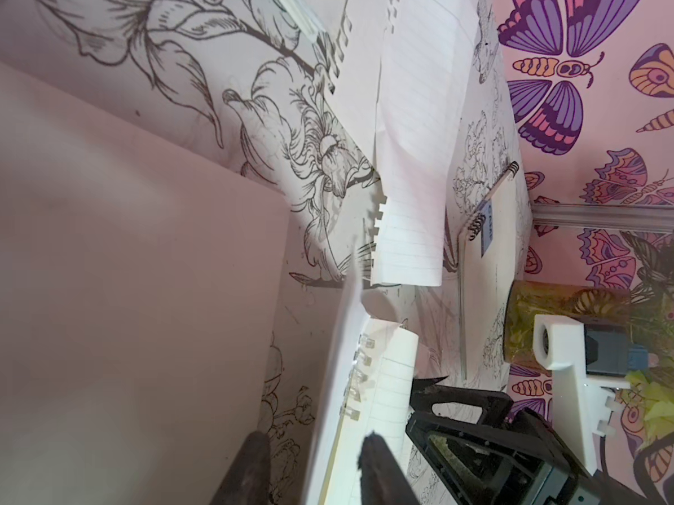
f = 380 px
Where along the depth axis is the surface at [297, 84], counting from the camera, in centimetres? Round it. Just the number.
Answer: 17
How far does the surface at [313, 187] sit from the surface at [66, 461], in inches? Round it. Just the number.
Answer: 5
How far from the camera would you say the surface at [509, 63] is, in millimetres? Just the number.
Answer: 535
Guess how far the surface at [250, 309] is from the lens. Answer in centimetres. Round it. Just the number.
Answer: 16
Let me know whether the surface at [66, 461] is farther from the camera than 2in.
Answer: yes
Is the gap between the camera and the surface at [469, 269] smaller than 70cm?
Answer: yes
